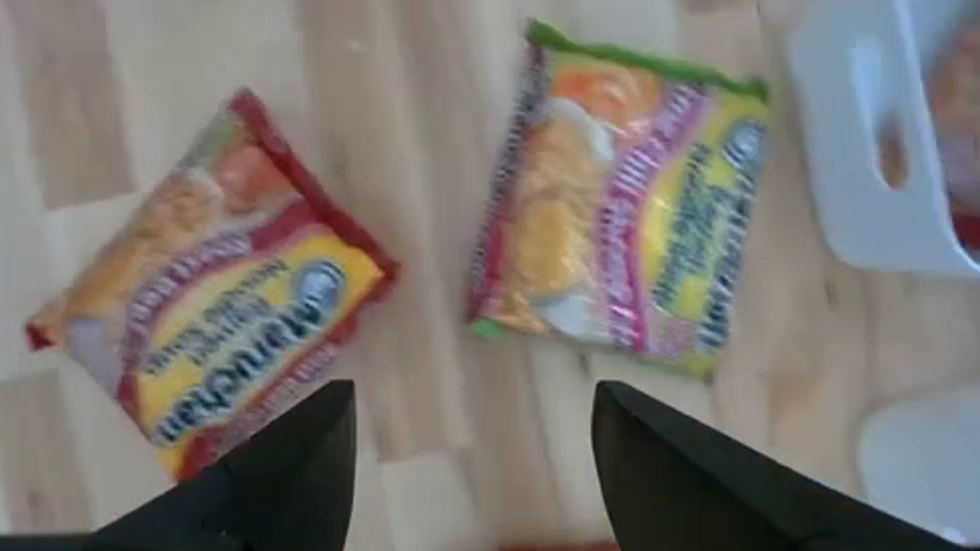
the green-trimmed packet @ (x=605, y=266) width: 106 mm
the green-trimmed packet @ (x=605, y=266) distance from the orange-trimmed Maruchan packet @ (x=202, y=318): 166 mm
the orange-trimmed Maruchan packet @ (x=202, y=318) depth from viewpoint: 260 mm
